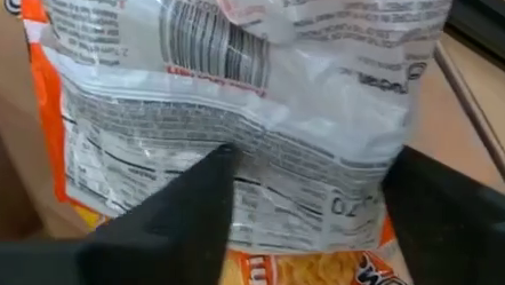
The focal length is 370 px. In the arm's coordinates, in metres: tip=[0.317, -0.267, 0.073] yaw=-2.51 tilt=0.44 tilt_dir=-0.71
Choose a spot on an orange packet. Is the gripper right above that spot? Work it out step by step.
Orange packet: pixel (246, 54)
Going straight down, the gripper lands at: (307, 160)
Error right in the image: about -0.015 m
Error up in the image: about 0.028 m
Image right, in the arm's axes = (cos(yaw), sin(yaw)) = (cos(-2.51), sin(-2.51)) = (-0.807, -0.590)
Image up, in the arm's axes = (-sin(yaw), cos(yaw)) = (0.590, -0.807)
Move = error right * image right + error up * image up = -0.015 * (-0.807, -0.590) + 0.028 * (0.590, -0.807) = (0.029, -0.014) m
New position = tip + move = (0.317, -0.267) + (0.029, -0.014) = (0.346, -0.281) m
Distance to move = sqrt(0.029^2 + (-0.014)^2) = 0.032 m
Lined up (within 0.02 m)? 0.032 >= 0.02, so no
